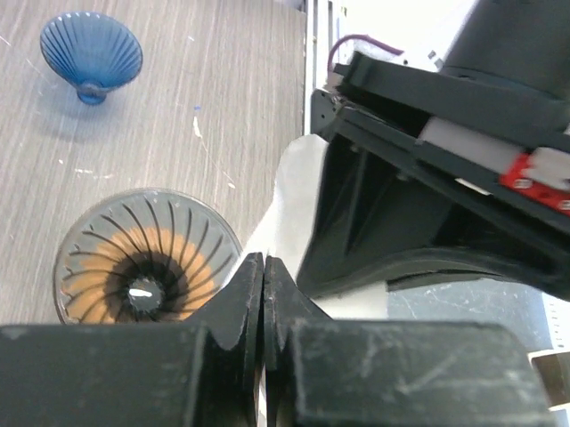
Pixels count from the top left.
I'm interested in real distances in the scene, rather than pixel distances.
spatial distance the point at (185, 122) to the point at (136, 137): 6.7 cm
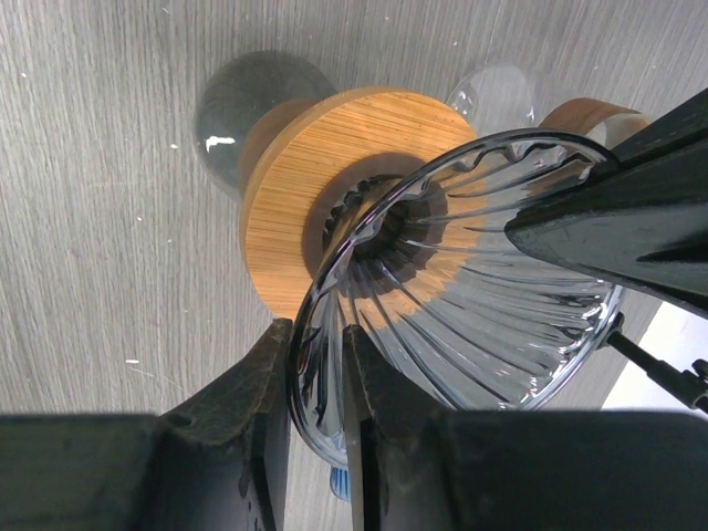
spatial distance the point at (64, 287) to the point at (673, 277): 30.5 cm
